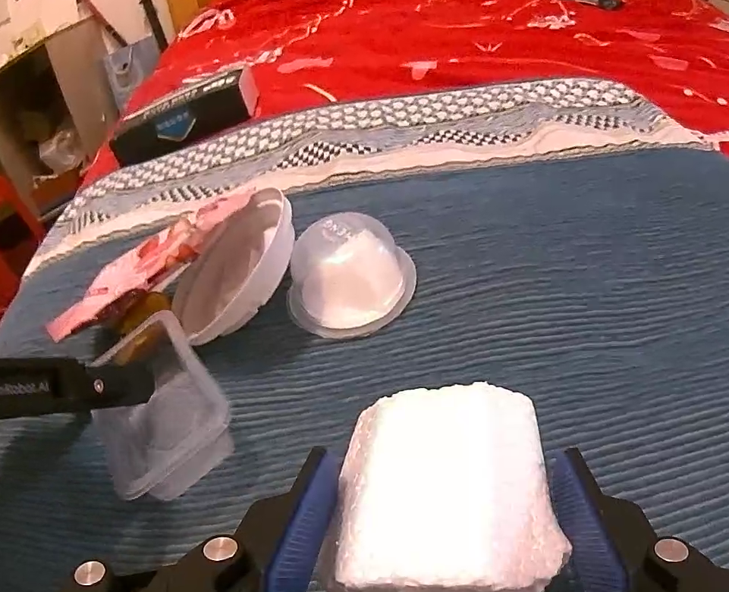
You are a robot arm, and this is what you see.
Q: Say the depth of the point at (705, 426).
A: 13.8 cm
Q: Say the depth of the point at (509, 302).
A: 21.8 cm
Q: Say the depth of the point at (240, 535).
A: 8.0 cm
